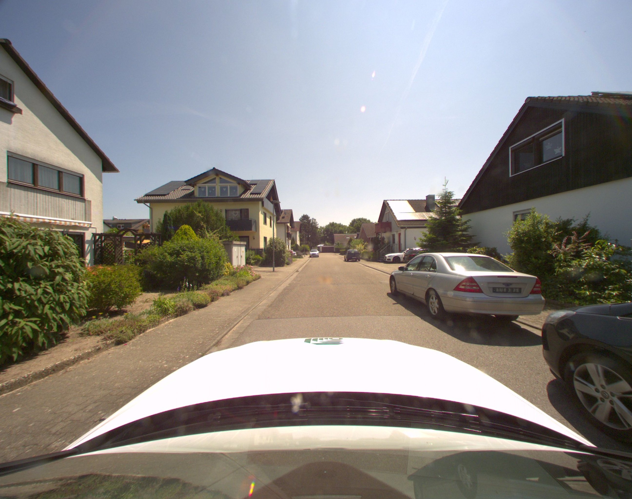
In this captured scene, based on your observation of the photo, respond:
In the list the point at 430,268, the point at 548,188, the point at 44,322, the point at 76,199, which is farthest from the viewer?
the point at 76,199

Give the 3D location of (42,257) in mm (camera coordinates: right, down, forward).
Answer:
(-3812, 134, 3246)

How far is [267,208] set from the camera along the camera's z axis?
27107mm

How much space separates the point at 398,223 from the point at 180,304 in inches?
896

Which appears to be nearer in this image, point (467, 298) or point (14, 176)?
point (467, 298)

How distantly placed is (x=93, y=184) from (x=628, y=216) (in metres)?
20.5

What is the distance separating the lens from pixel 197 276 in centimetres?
863

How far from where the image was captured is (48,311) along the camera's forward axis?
3.21 m

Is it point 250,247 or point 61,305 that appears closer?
point 61,305

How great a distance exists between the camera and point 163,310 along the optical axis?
5098mm

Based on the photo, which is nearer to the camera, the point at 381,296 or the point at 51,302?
the point at 51,302

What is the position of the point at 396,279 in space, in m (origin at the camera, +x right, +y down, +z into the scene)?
(2.38, 0.96, 7.37)

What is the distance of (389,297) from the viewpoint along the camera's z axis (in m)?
7.12

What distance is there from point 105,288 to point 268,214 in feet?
80.2

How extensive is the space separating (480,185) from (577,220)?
207 inches

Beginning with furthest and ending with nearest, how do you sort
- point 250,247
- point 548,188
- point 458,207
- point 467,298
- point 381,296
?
point 250,247 → point 458,207 → point 548,188 → point 381,296 → point 467,298

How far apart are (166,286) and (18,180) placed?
7.07m

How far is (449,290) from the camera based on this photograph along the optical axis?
4.45 metres

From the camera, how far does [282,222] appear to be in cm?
4320

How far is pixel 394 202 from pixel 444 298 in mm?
25834

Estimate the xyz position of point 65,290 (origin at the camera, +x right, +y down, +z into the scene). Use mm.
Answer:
(-3743, 611, 3468)

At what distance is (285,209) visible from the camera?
48.4 m

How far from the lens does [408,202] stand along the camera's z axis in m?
28.7
